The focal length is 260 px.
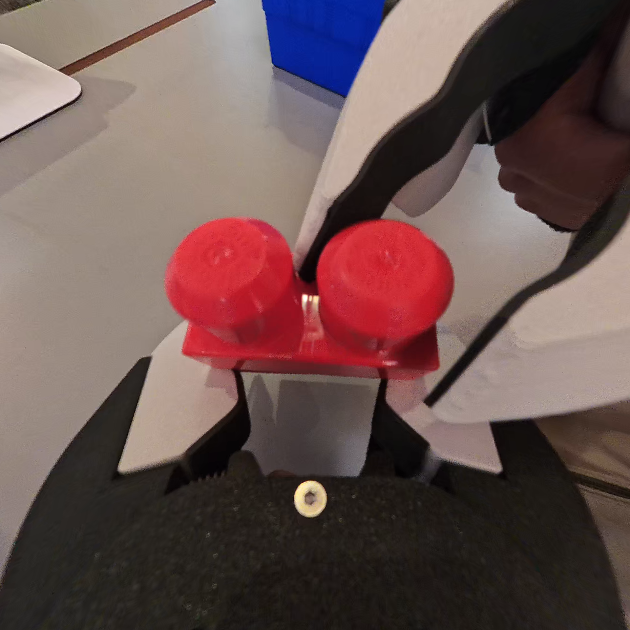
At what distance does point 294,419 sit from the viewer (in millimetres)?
181

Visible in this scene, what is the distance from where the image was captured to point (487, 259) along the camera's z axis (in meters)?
0.25

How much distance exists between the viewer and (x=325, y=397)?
7.43 inches

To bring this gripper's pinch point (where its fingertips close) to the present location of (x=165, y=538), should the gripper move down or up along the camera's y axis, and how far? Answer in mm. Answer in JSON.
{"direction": "down", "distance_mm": 47}

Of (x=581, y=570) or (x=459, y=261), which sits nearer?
(x=581, y=570)

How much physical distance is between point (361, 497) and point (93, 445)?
61 millimetres

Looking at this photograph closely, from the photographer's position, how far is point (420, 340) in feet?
0.21

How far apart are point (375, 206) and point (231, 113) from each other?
34.4 centimetres

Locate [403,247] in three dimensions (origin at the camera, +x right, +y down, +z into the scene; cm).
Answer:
(1.7, -1.3, 5.1)

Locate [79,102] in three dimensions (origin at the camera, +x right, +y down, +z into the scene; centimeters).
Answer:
(-26.4, -23.8, 29.6)

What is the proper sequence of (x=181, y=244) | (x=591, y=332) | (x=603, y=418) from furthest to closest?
(x=603, y=418) → (x=181, y=244) → (x=591, y=332)

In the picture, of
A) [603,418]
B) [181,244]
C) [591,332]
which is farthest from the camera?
[603,418]

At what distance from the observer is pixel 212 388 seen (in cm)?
7.6

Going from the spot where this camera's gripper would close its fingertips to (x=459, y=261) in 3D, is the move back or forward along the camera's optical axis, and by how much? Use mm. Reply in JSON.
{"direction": "forward", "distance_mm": 102}

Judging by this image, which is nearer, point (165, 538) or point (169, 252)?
point (165, 538)

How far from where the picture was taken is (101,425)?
66mm

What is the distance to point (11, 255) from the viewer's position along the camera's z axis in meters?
0.21

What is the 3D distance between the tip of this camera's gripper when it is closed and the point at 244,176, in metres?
0.20

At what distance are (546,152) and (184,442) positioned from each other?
0.435 feet

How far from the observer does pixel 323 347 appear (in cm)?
6.4

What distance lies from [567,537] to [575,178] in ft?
0.32

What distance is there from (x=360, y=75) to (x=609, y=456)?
31.7cm

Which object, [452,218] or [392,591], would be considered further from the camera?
[452,218]

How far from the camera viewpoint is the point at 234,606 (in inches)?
1.48

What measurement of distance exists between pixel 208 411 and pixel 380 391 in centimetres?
4.7

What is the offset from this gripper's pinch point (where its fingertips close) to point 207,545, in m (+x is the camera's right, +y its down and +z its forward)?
(-0.017, 0.047, -0.100)

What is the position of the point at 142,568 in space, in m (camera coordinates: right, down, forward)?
(-0.027, 0.039, 0.041)
